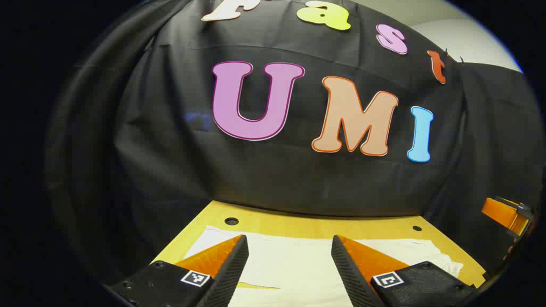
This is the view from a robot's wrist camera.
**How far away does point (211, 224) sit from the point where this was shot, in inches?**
~18.4 inches.

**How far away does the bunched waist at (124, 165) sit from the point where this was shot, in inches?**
Not in the image.

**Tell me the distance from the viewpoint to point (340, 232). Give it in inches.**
~19.2 inches.

